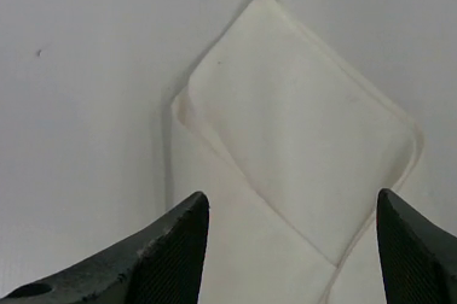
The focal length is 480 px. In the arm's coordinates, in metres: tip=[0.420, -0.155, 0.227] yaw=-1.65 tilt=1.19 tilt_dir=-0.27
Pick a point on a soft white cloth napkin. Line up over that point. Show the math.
Soft white cloth napkin: at (290, 141)
Where the gripper would land: (166, 240)
Gap right in the image ≈ 0.096 m
Gap up in the image ≈ 0.083 m
Image right, in the arm's axes = (cos(yaw), sin(yaw)) = (cos(-1.65), sin(-1.65)) = (-0.079, -0.997)
Image up, in the arm's axes = (-sin(yaw), cos(yaw)) = (0.997, -0.079)
Move = gap right * image right + gap up * image up = 0.096 * (-0.079, -0.997) + 0.083 * (0.997, -0.079) = (0.075, -0.102) m
Goal = tip + move = (0.420, -0.155) + (0.075, -0.102) = (0.495, -0.257) m
Length of the move = sqrt(0.075^2 + (-0.102)^2) = 0.127 m
Already lined up (within 0.02 m)? 0.127 >= 0.02, so no
